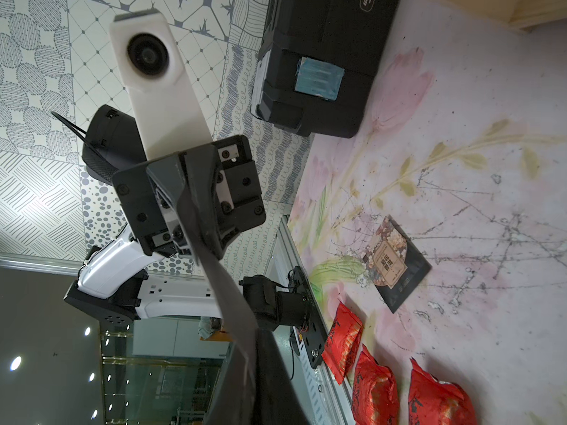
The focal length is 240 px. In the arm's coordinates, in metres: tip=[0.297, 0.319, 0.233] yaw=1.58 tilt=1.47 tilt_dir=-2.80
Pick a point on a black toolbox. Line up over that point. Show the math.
Black toolbox: at (332, 30)
Spot straight below the gripper: right of the image
Gap right in the image ≈ 0.049 m, ignoring height (the point only appears left of the landing spot because of the viewpoint)
Gap up in the image ≈ 0.398 m
Image right, in the arm's axes = (cos(yaw), sin(yaw)) = (cos(1.58), sin(1.58)) = (-0.009, 1.000)
Image up, in the arm's axes = (-sin(yaw), cos(yaw)) = (-1.000, -0.009)
Move = gap right × image right + gap up × image up = 0.049 × (-0.009, 1.000) + 0.398 × (-1.000, -0.009) = (-0.398, 0.045) m
Goal = tip + move = (0.297, 0.319) + (-0.398, 0.045) = (-0.101, 0.364) m
Length of the move = √((-0.398)² + 0.045²) = 0.401 m
Lined up before moving (within 0.02 m)? 0.401 ≥ 0.02, so no
